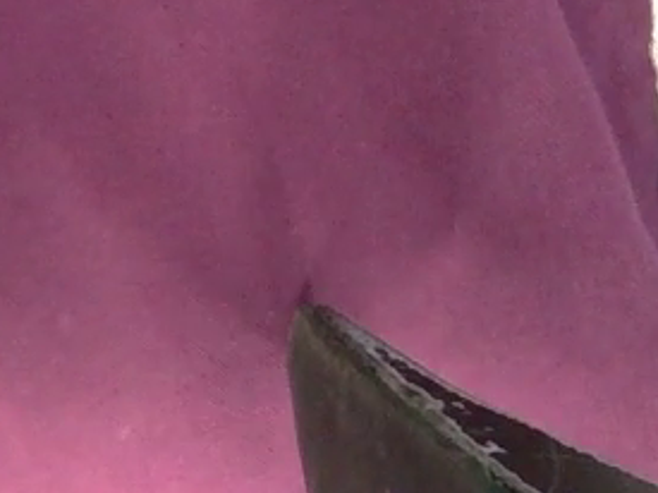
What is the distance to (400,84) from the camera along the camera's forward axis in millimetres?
145

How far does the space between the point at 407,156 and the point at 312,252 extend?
19 millimetres

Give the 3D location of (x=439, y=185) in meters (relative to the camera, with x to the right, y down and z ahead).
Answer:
(0.015, -0.009, 0.153)

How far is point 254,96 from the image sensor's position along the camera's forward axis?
0.464 feet

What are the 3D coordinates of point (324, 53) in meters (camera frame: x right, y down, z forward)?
(-0.001, -0.026, 0.141)

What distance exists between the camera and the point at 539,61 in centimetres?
14.9

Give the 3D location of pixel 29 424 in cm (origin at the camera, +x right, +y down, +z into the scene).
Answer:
(-4.6, 2.8, 15.6)

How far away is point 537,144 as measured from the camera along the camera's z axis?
154 mm

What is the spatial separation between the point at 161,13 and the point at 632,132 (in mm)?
73

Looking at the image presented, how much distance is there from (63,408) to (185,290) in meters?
0.027

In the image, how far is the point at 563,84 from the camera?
0.152m

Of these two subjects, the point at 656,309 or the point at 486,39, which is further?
the point at 656,309

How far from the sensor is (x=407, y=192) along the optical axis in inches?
6.03

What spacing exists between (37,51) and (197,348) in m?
0.051

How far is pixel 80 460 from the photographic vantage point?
161 mm

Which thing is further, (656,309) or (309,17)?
(656,309)

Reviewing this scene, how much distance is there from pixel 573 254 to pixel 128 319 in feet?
0.214

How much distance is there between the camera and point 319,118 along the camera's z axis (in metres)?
0.145

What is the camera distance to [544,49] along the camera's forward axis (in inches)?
5.86

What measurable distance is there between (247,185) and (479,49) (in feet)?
0.117
